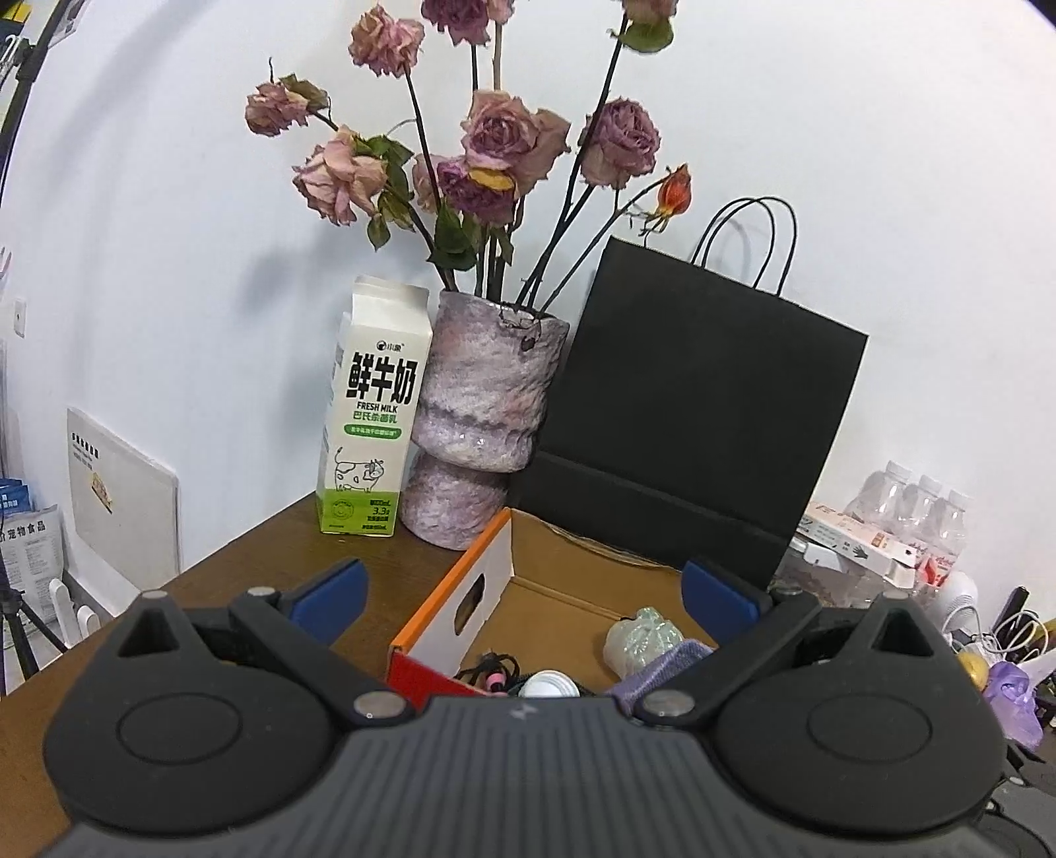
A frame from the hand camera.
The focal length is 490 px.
Query: What gripper opening do I need for the vase at (493,356)? Give it in centimetres.
Result: 11.1 centimeters
Query: If I drew a straight line from the box at (536,594) to the milk carton at (387,332), how long would it be? Give it in centimetres.
Result: 26.8 centimeters
